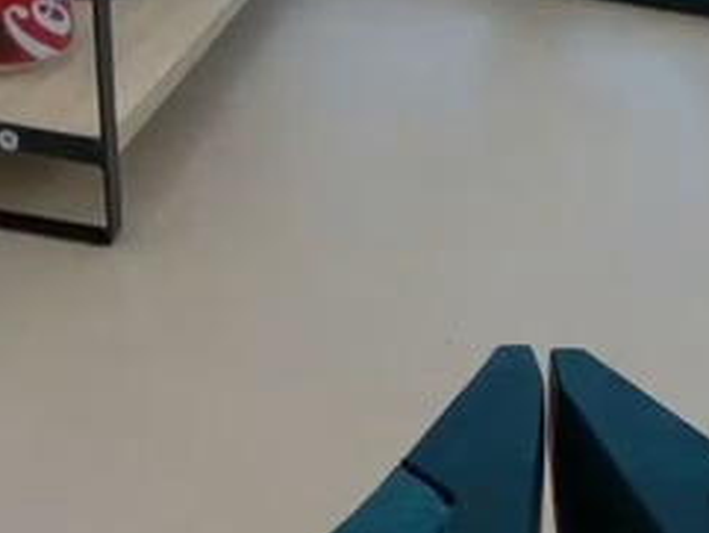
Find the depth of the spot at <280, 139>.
0.463 m
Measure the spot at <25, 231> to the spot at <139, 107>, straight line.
0.065 m
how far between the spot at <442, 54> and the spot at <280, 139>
0.159 m
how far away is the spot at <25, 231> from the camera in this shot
0.381 m
